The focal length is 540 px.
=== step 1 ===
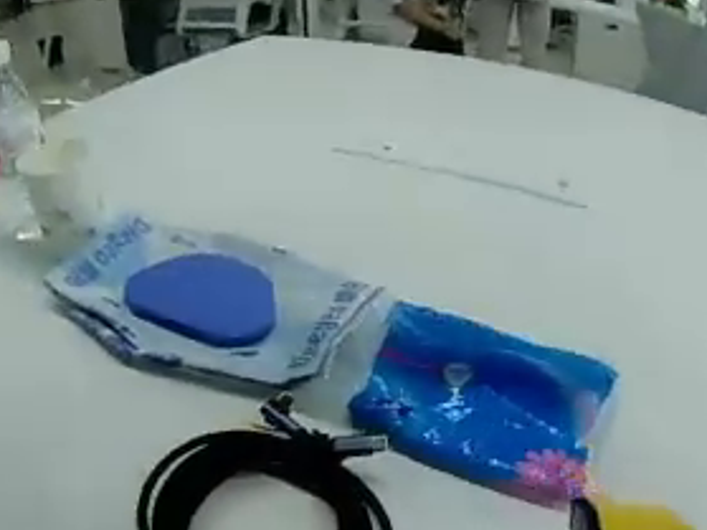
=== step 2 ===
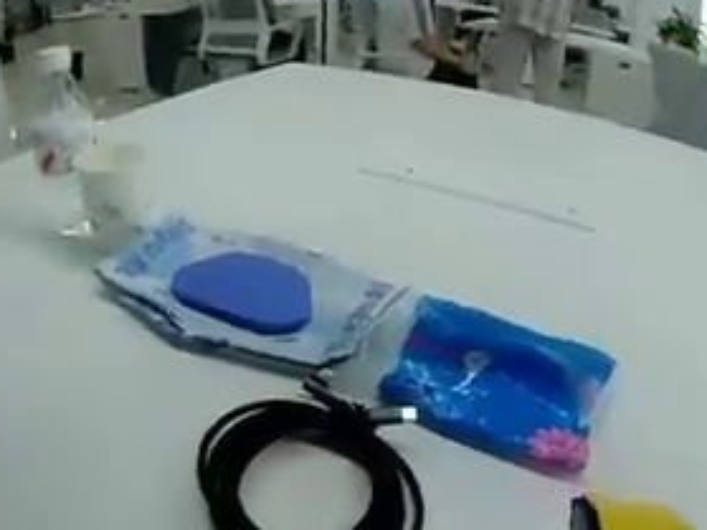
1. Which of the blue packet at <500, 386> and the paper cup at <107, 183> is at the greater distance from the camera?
the paper cup
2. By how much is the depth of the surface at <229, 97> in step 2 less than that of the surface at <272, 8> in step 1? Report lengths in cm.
210.4 cm
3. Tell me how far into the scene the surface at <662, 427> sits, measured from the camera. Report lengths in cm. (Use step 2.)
29.8 cm
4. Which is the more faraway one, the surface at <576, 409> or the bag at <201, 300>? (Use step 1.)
the bag at <201, 300>
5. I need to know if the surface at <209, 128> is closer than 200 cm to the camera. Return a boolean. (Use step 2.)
true
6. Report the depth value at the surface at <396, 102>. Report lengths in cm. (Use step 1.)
75.2 cm
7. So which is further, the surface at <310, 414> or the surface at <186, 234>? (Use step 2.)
the surface at <186, 234>
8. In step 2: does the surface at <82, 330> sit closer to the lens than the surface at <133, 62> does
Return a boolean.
true
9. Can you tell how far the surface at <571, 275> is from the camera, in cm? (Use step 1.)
40.1 cm
